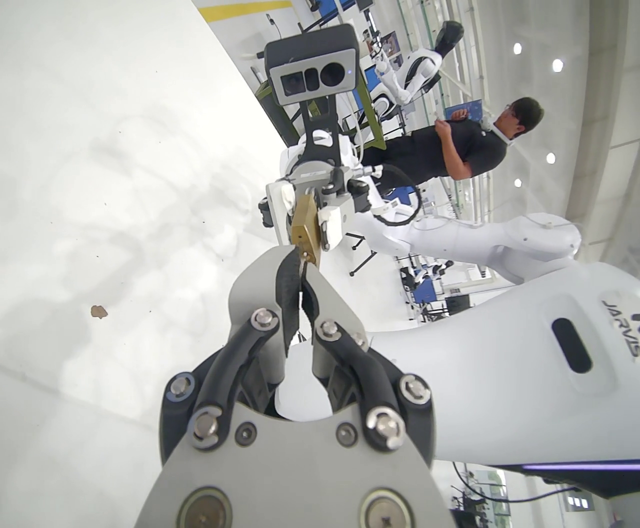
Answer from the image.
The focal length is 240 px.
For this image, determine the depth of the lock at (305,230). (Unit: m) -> 0.124 m
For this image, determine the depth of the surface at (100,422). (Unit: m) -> 0.190 m
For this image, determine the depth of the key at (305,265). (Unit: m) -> 0.125 m
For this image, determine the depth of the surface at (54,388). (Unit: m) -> 0.170 m
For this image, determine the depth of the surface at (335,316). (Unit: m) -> 0.095 m
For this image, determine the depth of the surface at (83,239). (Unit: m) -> 0.212 m
